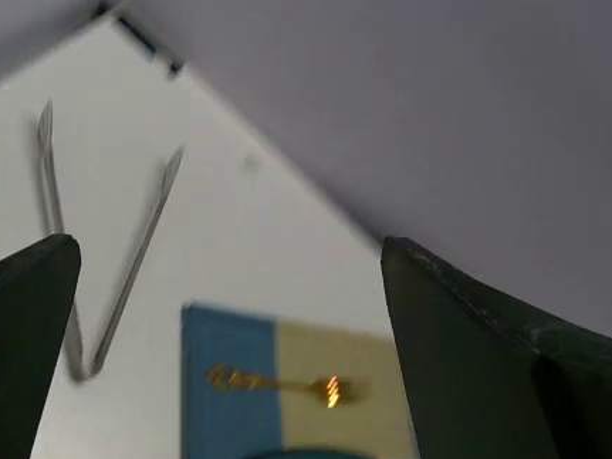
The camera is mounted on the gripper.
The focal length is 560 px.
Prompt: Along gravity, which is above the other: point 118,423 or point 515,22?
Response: point 515,22

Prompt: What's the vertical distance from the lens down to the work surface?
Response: 19.2 inches

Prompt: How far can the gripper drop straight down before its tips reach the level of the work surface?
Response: 14.7 inches

